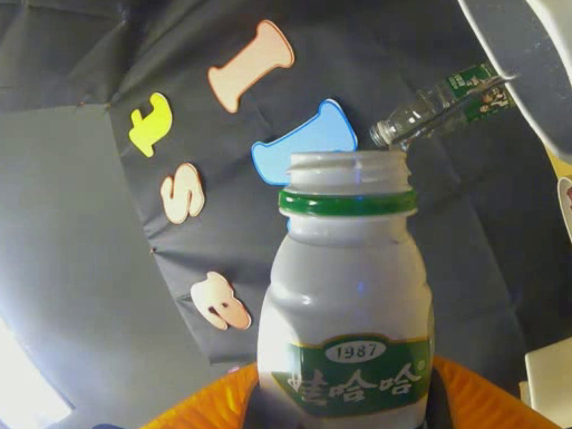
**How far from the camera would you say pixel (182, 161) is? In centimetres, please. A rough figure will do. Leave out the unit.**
116

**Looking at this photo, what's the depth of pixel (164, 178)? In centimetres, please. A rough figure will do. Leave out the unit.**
123

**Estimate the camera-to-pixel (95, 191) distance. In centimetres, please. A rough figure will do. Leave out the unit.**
147

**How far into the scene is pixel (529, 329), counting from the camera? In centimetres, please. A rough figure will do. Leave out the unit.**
60

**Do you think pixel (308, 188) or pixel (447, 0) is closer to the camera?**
pixel (308, 188)

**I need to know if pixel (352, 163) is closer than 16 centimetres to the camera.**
yes

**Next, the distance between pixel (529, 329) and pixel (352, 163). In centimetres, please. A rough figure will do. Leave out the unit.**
75

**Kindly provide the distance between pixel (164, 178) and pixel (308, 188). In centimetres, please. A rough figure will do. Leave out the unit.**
123

